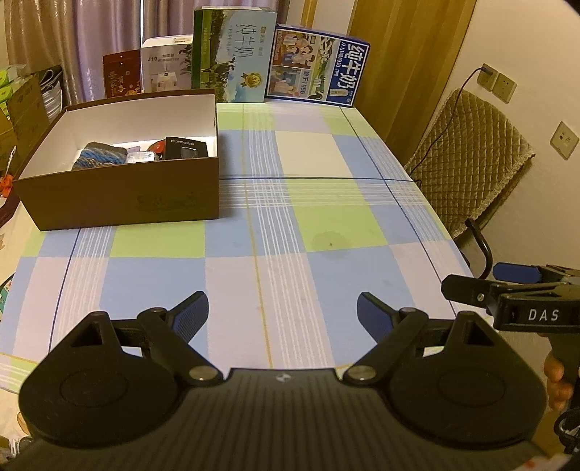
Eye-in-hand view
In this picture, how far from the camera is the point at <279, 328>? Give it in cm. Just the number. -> 30.9
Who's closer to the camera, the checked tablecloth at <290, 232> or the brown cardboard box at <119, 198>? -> brown cardboard box
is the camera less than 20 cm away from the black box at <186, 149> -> No
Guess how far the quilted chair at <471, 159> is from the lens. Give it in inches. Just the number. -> 29.4
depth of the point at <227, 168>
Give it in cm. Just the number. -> 49.1
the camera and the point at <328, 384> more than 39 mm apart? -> Yes
